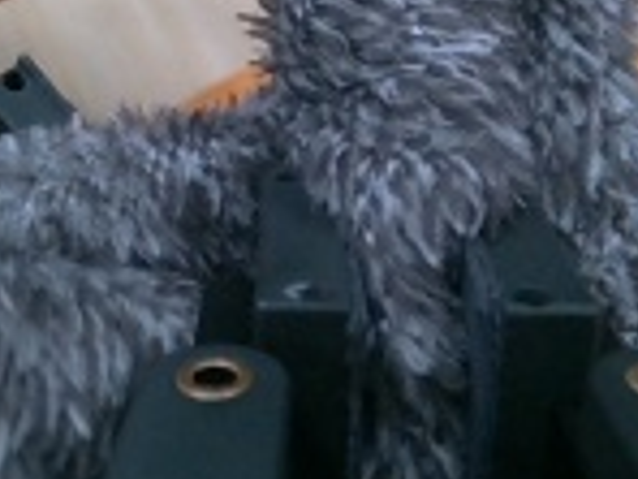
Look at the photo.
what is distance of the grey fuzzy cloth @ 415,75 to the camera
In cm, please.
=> 8.9 cm
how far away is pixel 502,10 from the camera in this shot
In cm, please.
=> 9.1 cm
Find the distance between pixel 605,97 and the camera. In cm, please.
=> 9.4 cm
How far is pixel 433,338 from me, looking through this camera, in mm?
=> 85 mm
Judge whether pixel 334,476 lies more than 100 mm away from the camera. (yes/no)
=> no
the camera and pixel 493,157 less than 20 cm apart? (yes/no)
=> yes
